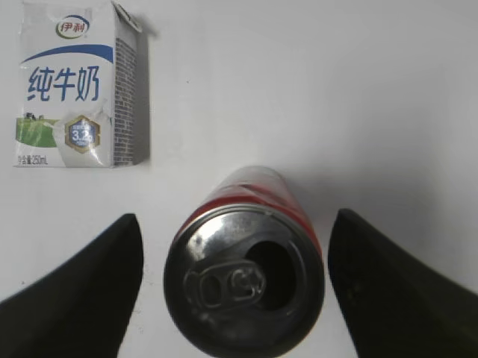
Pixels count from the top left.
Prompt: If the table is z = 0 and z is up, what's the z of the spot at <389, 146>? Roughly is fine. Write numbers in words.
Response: zero centimetres

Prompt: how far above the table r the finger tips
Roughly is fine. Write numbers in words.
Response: fourteen centimetres

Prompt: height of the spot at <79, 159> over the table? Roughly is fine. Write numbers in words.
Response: four centimetres

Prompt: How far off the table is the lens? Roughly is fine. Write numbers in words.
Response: twenty-six centimetres

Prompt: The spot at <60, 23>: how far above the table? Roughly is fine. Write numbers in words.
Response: three centimetres

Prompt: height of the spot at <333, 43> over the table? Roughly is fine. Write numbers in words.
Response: zero centimetres

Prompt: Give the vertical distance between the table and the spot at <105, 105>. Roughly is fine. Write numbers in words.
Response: four centimetres

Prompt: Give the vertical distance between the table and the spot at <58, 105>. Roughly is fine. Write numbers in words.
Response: four centimetres

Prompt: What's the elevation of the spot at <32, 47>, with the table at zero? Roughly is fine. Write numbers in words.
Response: three centimetres

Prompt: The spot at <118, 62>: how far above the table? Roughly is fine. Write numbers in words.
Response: three centimetres

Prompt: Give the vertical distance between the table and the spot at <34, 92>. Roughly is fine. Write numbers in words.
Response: four centimetres

